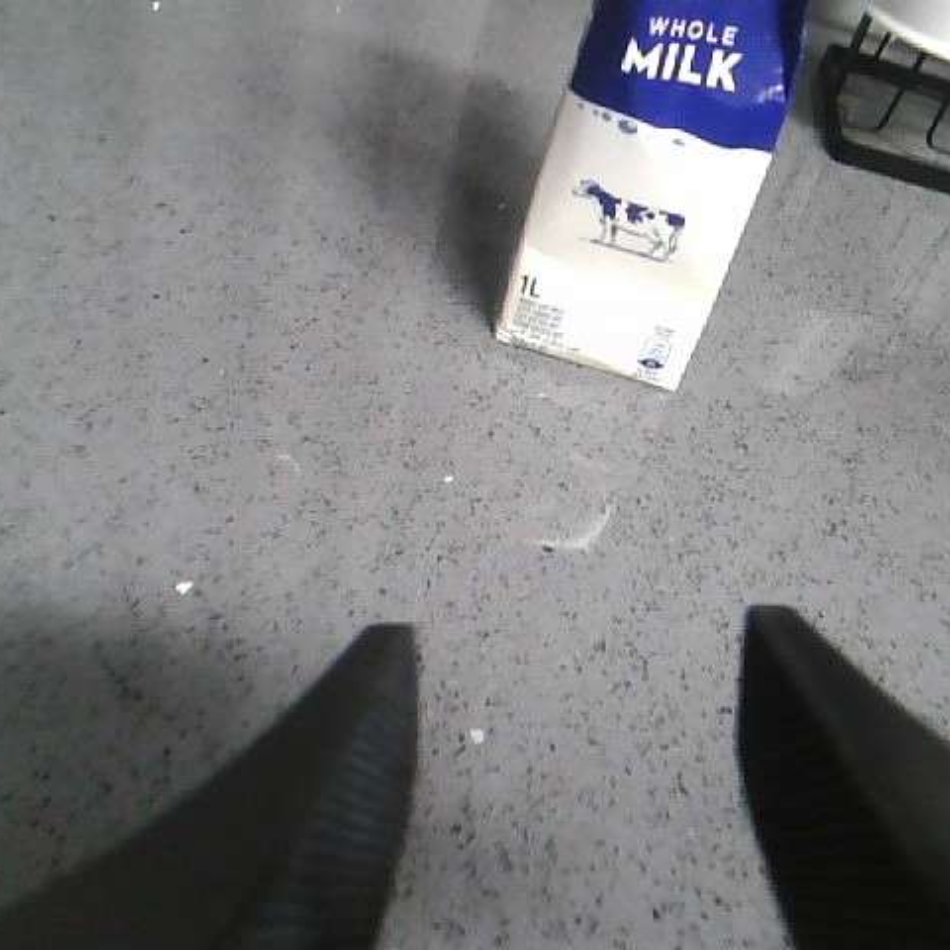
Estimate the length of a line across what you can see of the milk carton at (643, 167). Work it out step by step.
True size ≈ 6.7 cm
Endpoints: (550, 139), (753, 200)
Size in pixels = √((753 - 550)² + (200 - 139)²) = 212 px
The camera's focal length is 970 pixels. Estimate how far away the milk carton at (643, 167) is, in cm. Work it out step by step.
Depth = focal length · true size / size in pixels = 970 · 6.7 / 212 = 30.7 cm
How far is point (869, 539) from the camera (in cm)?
34.9
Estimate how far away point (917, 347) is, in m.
0.440
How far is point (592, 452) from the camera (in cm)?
34.1
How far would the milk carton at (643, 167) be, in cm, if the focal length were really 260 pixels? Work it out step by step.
Depth = focal length · true size / size in pixels = 260 · 6.7 / 212 = 8.2 cm
